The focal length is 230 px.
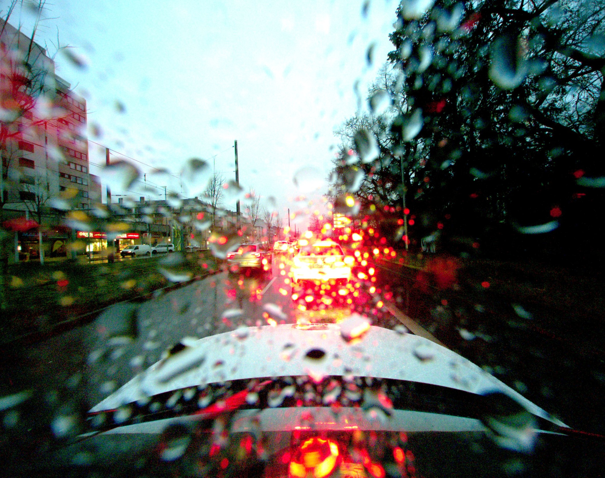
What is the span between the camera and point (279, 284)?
20.6ft

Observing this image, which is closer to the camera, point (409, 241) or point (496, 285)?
point (496, 285)

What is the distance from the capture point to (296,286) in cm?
636

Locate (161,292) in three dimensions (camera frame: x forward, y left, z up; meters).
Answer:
(6.65, 4.28, -1.60)

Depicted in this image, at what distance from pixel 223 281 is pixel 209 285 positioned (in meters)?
0.60

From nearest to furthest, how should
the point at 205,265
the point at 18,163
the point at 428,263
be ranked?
the point at 18,163 < the point at 428,263 < the point at 205,265

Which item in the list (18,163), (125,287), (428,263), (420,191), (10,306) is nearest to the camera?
(18,163)

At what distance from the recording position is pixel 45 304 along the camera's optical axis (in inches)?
210

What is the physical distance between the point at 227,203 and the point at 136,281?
7308mm

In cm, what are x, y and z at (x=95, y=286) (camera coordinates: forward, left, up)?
(789, 738, -167)

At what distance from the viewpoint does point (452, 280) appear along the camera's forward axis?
7201 millimetres

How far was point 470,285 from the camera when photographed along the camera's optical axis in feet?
21.0

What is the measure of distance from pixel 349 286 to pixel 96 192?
81.6 metres

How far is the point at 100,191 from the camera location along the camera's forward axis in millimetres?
62620

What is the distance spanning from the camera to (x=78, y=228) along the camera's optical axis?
36.2 metres

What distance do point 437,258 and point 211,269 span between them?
985cm

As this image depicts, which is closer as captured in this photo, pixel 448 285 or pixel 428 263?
pixel 448 285

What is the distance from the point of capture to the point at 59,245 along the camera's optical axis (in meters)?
33.3

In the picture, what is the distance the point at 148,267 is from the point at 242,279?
7.30 m

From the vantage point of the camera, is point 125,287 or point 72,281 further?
point 72,281

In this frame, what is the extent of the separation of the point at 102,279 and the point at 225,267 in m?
4.97

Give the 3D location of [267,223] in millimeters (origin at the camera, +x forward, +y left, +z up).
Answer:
(34651, 6081, 2055)

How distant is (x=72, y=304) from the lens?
515cm
